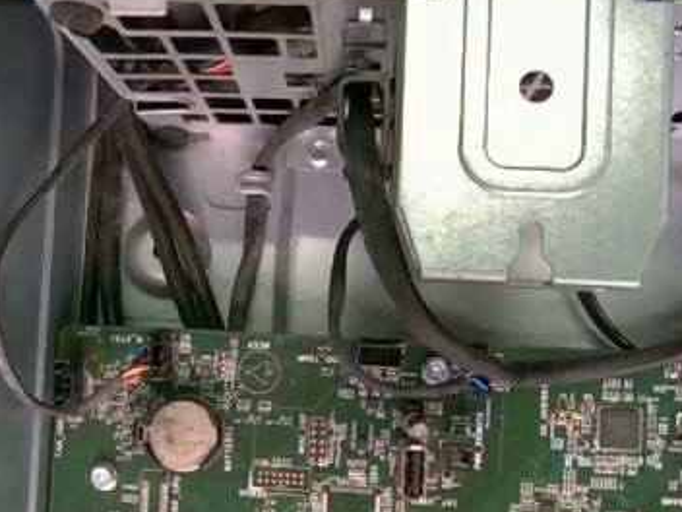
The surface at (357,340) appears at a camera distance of 219 millimeters.
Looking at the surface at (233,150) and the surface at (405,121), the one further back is the surface at (233,150).
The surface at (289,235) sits 239 millimeters from the camera.
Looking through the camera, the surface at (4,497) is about 194 millimeters away.
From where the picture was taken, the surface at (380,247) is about 149 millimeters away.
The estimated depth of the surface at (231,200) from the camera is 244 millimeters.
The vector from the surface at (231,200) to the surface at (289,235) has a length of 22 millimeters.
